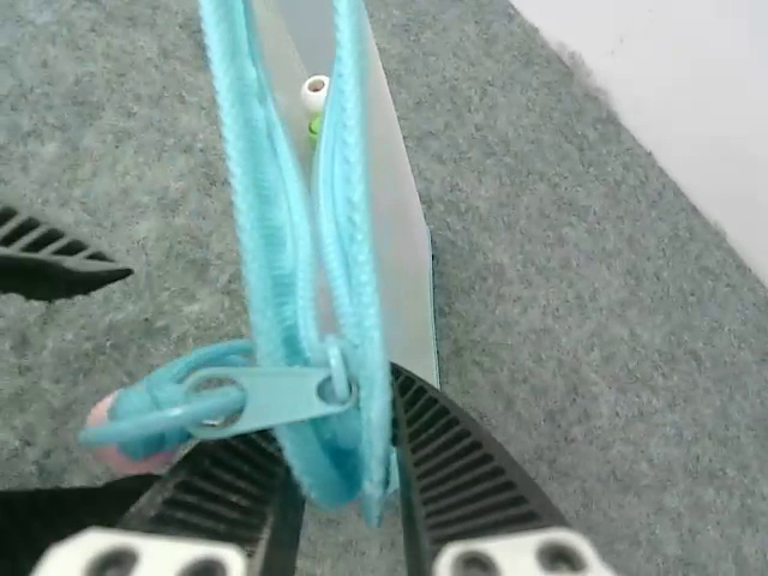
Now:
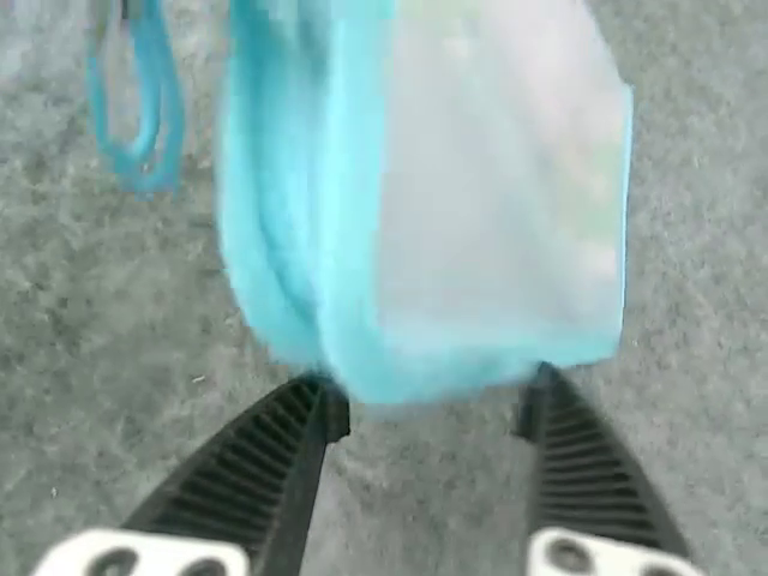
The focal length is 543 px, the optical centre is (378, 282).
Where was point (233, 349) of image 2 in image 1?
hidden
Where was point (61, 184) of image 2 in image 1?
[45, 350]
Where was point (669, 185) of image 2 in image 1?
[555, 282]
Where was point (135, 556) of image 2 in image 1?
on the gripper
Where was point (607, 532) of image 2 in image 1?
on the gripper
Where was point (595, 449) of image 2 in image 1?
on the gripper
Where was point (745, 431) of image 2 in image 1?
[656, 486]
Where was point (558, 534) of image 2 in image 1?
on the gripper
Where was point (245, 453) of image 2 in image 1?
on the gripper
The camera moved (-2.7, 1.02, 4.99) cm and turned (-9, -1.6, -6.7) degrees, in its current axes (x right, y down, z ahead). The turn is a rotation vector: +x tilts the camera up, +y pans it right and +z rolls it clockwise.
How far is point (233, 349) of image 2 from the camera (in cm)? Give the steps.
Match in image 1: hidden, so can't triangulate
Estimated depth ≈ 20.5 cm
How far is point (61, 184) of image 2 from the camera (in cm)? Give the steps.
Match in image 1: (45, 350)
Lens distortion: small
Without the rotation = (45, 350) rotated by (9, 1.6, 6.7) degrees = (65, 226)
Shift in y = 226 - 184 = 42 px
Pixels from centre = 226 - 282 = -56 px
Depth = (focal length * move down - pixels from centre * move ahead) / shift = (543 * 1.02 - (-56) * 4.99) / 42 = (553.86 - (-279.44)) / 42 = 833.3 / 42 = 19.8 cm
